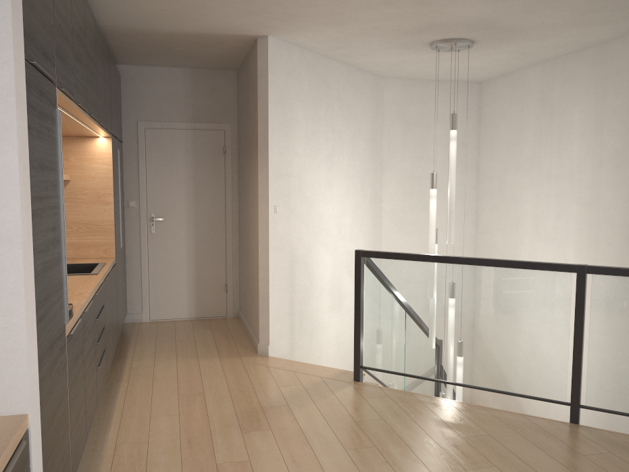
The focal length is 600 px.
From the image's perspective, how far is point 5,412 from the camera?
6.28 ft

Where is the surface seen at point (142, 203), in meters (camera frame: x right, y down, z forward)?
(-1.82, -0.35, 6.36)

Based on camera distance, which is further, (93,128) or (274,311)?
(274,311)

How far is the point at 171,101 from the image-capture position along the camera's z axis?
635cm

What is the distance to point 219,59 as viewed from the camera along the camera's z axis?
232 inches

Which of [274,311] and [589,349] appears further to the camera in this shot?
[274,311]

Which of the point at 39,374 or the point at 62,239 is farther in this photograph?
the point at 62,239

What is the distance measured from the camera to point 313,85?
220 inches

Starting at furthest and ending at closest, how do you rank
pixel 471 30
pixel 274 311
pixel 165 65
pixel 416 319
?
pixel 165 65
pixel 274 311
pixel 471 30
pixel 416 319

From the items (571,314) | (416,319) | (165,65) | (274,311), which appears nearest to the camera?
(416,319)

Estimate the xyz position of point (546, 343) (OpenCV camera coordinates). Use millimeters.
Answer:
(1480, 688, 3810)

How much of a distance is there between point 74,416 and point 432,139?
5334 millimetres

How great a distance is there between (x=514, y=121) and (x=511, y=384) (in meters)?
3.47

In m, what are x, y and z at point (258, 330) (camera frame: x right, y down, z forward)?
(-0.49, 0.83, 5.28)

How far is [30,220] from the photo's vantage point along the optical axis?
200cm

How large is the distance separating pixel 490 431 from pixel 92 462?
230 cm

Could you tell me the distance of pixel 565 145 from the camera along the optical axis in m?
5.64

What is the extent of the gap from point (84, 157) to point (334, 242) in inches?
97.7

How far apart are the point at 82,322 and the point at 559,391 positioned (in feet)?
9.52

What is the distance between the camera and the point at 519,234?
6.40m

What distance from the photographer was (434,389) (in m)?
6.03

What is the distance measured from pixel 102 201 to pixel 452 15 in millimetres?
3178

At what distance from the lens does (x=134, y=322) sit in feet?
21.1
